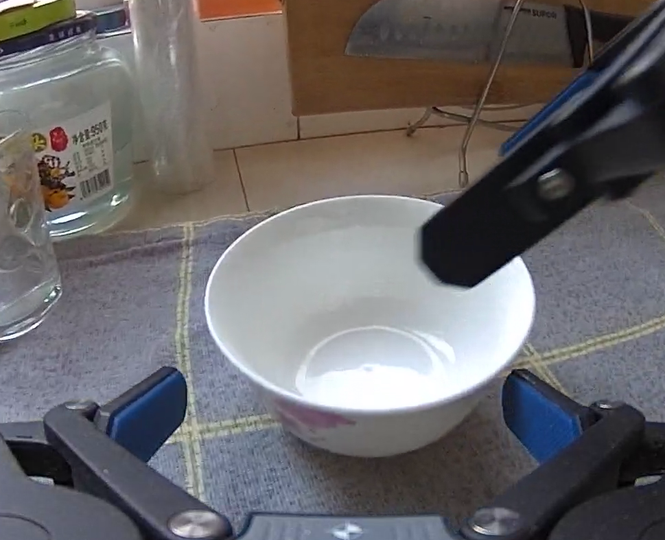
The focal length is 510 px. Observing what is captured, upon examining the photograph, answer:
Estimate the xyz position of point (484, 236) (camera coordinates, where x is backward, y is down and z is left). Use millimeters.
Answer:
(-99, -7, -30)

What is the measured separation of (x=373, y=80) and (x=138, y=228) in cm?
17.6

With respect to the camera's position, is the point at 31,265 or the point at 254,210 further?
the point at 254,210

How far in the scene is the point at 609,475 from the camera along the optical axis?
76mm

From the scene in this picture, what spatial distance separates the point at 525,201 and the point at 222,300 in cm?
11.1

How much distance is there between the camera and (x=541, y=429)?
0.108 meters

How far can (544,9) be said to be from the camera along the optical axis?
314 mm

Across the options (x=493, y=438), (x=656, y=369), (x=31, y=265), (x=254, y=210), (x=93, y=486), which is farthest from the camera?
(x=254, y=210)

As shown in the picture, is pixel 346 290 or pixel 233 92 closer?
pixel 346 290

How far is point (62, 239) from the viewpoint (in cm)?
29.2

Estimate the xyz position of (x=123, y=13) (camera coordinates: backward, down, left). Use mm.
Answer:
(-288, -167, 139)

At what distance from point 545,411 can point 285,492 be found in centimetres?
9.4

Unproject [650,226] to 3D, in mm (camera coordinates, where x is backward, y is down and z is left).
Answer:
(-295, -28, -212)

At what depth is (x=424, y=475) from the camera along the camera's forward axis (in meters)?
0.165

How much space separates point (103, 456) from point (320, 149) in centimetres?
34.7

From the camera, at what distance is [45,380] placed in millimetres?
200

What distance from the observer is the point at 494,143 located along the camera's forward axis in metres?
0.403

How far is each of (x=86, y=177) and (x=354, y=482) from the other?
237 millimetres

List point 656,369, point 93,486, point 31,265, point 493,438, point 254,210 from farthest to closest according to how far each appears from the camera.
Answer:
point 254,210, point 31,265, point 656,369, point 493,438, point 93,486

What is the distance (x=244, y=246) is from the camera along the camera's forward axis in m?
0.185

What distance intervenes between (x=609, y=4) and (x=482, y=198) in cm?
37.1

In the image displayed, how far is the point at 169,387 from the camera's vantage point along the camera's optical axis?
0.127 m

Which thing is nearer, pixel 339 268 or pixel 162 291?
pixel 339 268
